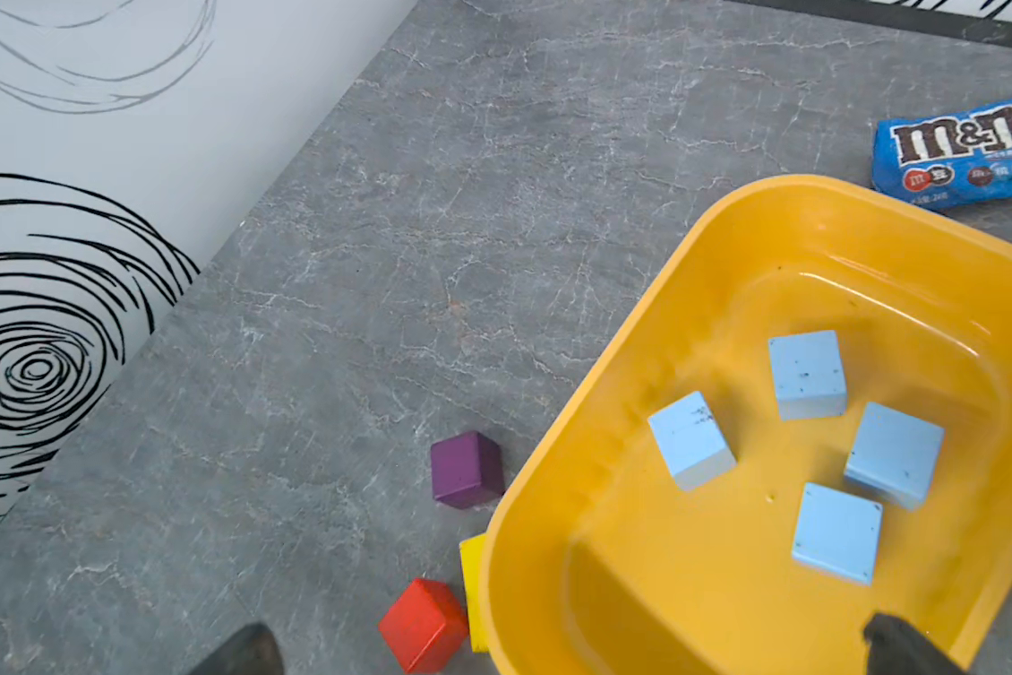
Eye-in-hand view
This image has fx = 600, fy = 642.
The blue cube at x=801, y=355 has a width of 0.030 m.
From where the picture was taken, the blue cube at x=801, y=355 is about 0.278 m away.
